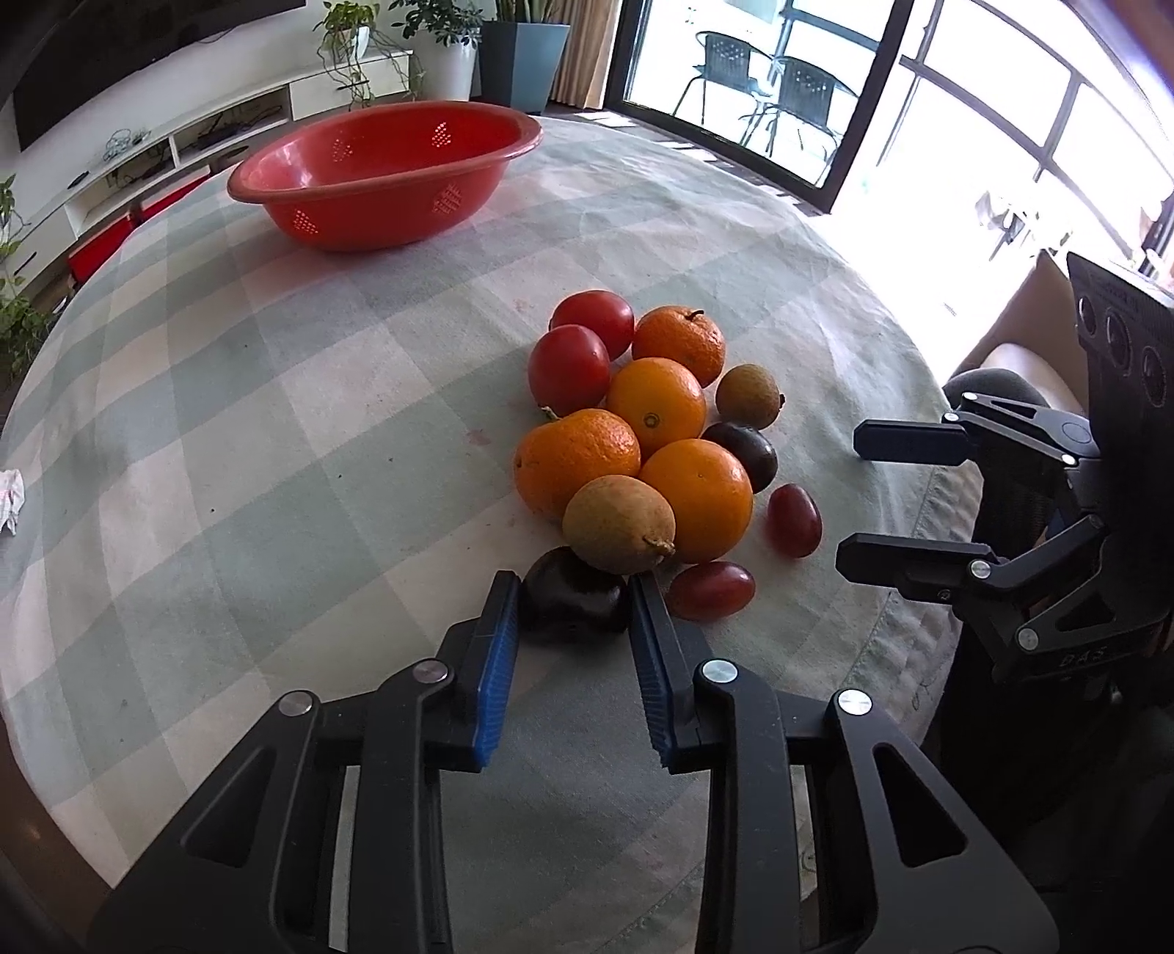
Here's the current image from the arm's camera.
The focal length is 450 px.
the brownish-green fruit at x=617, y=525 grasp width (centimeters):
2.8
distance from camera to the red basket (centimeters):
15.8
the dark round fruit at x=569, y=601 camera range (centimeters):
11.0
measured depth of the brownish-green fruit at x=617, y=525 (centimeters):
10.4
